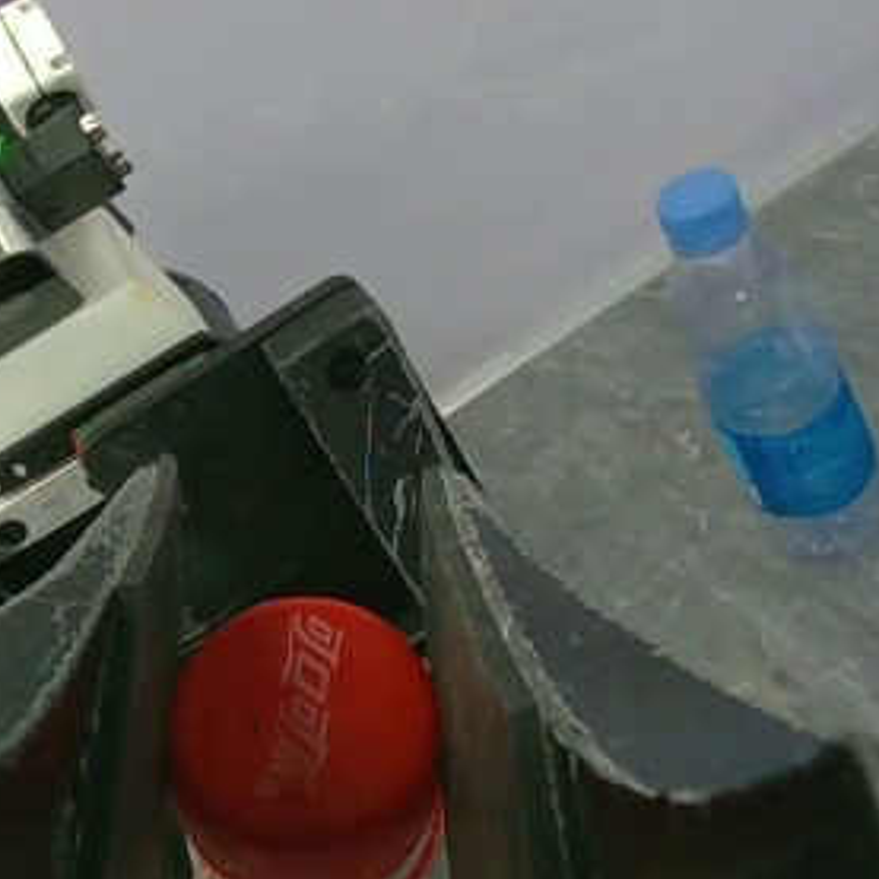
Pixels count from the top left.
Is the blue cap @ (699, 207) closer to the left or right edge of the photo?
right
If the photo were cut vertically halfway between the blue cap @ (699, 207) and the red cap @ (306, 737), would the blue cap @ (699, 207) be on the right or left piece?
right
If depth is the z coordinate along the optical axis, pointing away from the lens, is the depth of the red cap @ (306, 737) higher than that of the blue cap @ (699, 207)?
no
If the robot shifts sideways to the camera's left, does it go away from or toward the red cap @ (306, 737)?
toward
